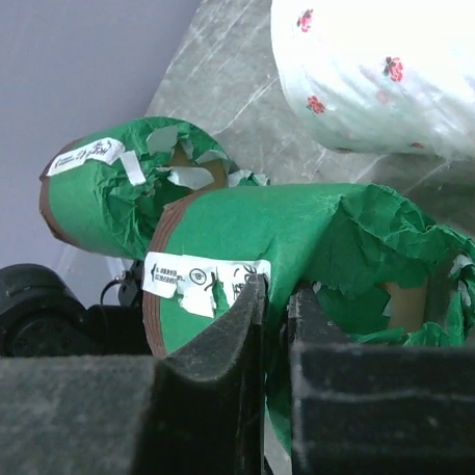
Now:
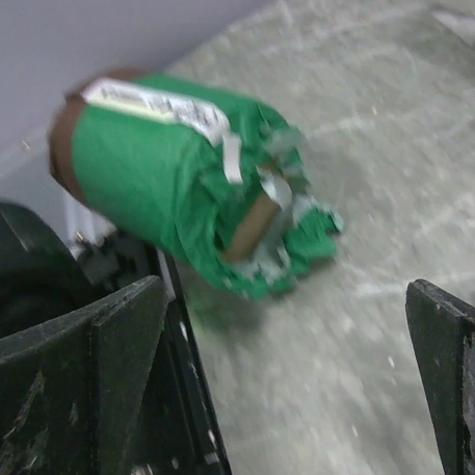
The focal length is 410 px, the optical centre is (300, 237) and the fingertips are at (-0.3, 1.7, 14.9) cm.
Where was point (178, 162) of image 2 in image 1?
[94, 188]
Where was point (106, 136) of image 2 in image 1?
[60, 193]
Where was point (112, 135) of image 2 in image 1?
[63, 190]
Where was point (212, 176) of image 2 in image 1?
[119, 186]
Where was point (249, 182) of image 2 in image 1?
[154, 179]
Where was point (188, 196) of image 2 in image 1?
[106, 209]
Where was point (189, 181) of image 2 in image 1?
[102, 197]
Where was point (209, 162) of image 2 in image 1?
[113, 177]
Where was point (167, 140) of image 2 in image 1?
[86, 176]
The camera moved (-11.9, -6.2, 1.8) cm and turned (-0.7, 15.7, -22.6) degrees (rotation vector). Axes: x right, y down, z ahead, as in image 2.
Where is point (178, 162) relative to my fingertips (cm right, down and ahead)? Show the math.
Same point in image 1: (94, 188)
Lens distortion: small
With the camera's turn undone = (94, 188) rotated by (0.7, -15.7, 22.6) degrees = (-25, 58)
Shift in x = -25 - 178 = -203 px
Pixels from centre = -25 - 300 = -325 px
Depth = (focal length * move right - pixels from centre * move ahead) / shift = (410 * (-11.9) - (-325) * 1.8) / (-203) = (-4879 - (-585)) / (-203) = -4294 / (-203) = 21.2 cm
Right of the camera = (x - centre x) * depth / focal length = (178 - 300) * 21.2 / 410 = -6.3 cm
Down from the camera = (y - centre y) * depth / focal length = (162 - 237) * 21.2 / 410 = -3.9 cm
Offset = (right, down, depth) - fingertips = (-6.3, -3.9, 21.2) - (-0.3, 1.7, 14.9) = (-6.0, -5.6, 6.3) cm
Would closing now pinch that exact spot? no
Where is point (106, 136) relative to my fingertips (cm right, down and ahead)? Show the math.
Same point in image 1: (60, 193)
Lens distortion: small
With the camera's turn undone = (60, 193) rotated by (0.7, -15.7, 22.6) degrees = (-73, 43)
Shift in x = -73 - 106 = -179 px
Pixels from centre = -73 - 300 = -373 px
Depth = (focal length * move right - pixels from centre * move ahead) / shift = (410 * (-11.9) - (-373) * 1.8) / (-179) = (-4879 - (-671.4)) / (-179) = -4207.6 / (-179) = 23.5 cm
Right of the camera = (x - centre x) * depth / focal length = (106 - 300) * 23.5 / 410 = -11.1 cm
Down from the camera = (y - centre y) * depth / focal length = (136 - 237) * 23.5 / 410 = -5.8 cm
Offset = (right, down, depth) - fingertips = (-11.1, -5.8, 23.5) - (-0.3, 1.7, 14.9) = (-10.8, -7.5, 8.6) cm
Would closing now pinch that exact spot? no
